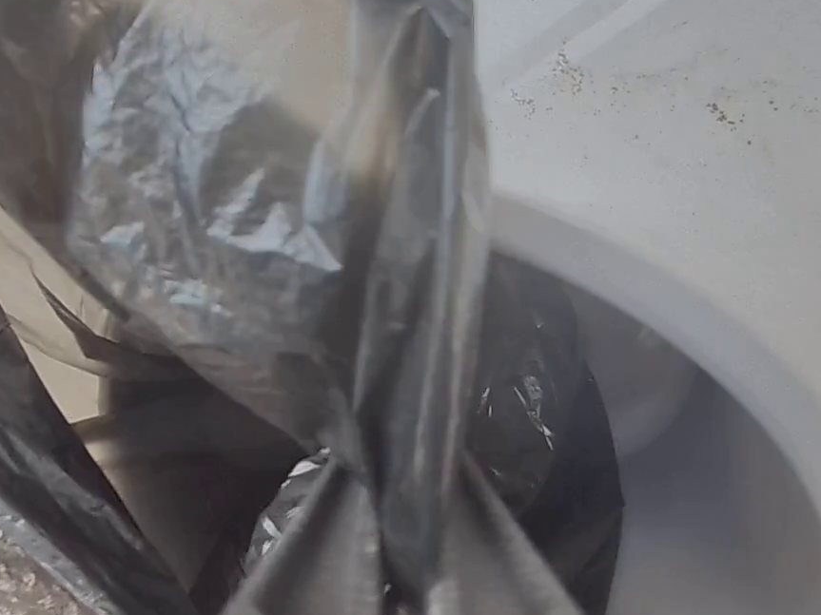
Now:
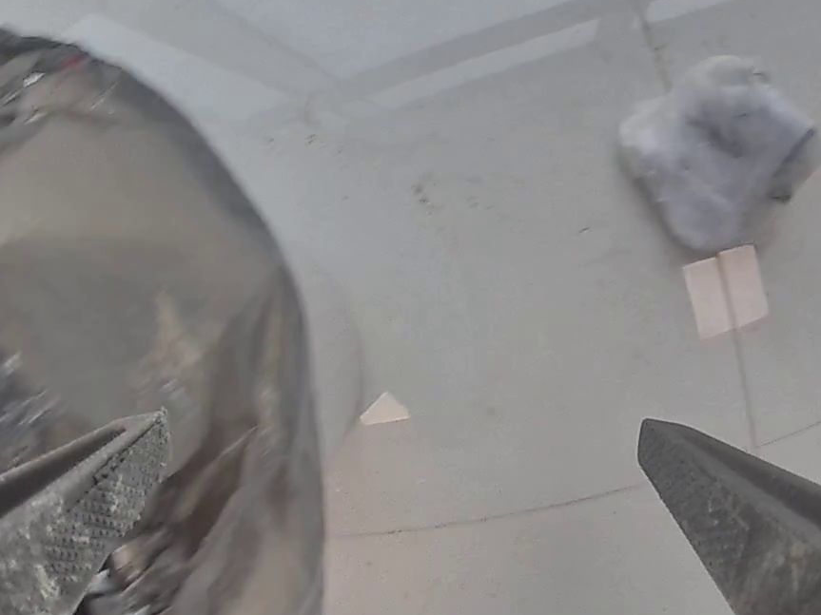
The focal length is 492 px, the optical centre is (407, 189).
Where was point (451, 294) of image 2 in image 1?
[777, 211]
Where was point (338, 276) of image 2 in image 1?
[649, 226]
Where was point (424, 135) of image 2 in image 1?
[704, 49]
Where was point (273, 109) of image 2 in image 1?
[526, 68]
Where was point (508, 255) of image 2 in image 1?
out of view
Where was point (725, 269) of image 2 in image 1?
out of view
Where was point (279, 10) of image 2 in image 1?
out of view
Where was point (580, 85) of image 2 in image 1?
out of view
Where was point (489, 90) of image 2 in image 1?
out of view
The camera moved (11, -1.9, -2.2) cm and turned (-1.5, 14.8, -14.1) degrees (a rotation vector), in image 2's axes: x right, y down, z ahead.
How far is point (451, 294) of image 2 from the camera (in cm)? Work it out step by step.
Same point in image 1: (777, 211)
Lens distortion: too large to triangulate
Depth by eye: about 31.8 cm
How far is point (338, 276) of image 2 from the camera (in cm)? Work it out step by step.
Same point in image 1: (649, 226)
Lens distortion: too large to triangulate
Depth by eye: about 33.4 cm
